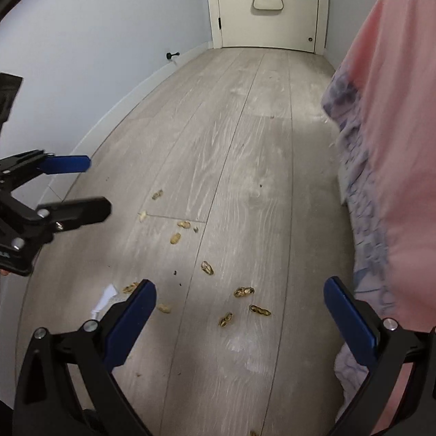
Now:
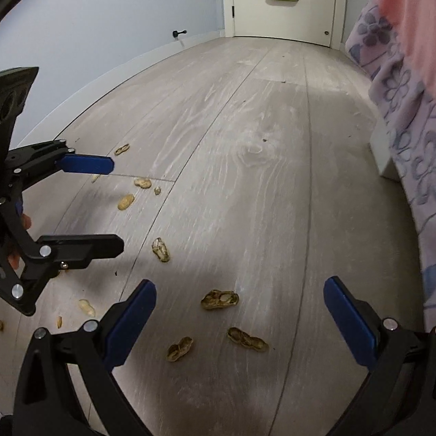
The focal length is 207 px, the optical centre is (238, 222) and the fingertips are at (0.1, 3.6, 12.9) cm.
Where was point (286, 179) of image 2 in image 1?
[276, 216]
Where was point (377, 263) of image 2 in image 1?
[333, 267]
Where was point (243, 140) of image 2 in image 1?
[246, 186]
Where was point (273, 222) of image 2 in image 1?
[270, 246]
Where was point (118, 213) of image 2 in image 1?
[171, 246]
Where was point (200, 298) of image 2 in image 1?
[234, 293]
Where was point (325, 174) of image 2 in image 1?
[302, 209]
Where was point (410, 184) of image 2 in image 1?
[353, 218]
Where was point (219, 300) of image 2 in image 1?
[244, 292]
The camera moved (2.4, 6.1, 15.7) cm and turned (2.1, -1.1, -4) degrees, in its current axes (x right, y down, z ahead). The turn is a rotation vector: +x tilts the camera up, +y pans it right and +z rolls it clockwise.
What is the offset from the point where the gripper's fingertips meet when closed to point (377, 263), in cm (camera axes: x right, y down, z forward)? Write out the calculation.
Same point in image 1: (333, 267)
Lens distortion: too large to triangulate
Estimated depth: about 18.0 cm
Right of the camera: about 14.8 cm
Down from the camera: about 4.4 cm
From the fingertips = (right, down, depth) - fingertips = (14.8, 4.4, 18.0) - (0.1, 3.6, 12.9) = (14.7, 0.8, 5.1) cm
If I closed now, would that point be between the fingertips? no
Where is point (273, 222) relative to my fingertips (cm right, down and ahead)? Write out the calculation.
Same point in image 1: (270, 246)
Lens distortion: small
With the camera's turn undone = (270, 246) rotated by (-2.1, 1.1, 4) degrees = (272, 256)
Parallax in y = 256 - 222 = 34 px
Pixels from centre = 256 - 222 = 34 px
Depth = (focal length * move down - pixels from centre * move ahead) / parallax = (207 * 6.1 - 34 * 15.7) / 34 = (1262.7 - 533.8) / 34 = 728.9 / 34 = 21.4 cm
Right of the camera = (x - centre x) * depth / focal length = (273 - 238) * 21.4 / 207 = 3.6 cm
Down from the camera = (y - centre y) * depth / focal length = (222 - 222) * 21.4 / 207 = 0.0 cm
From the fingertips = (right, down, depth) - fingertips = (3.6, 0.0, 21.4) - (0.1, 3.6, 12.9) = (3.5, -3.6, 8.5) cm
If I closed now, would that point be between the fingertips? no
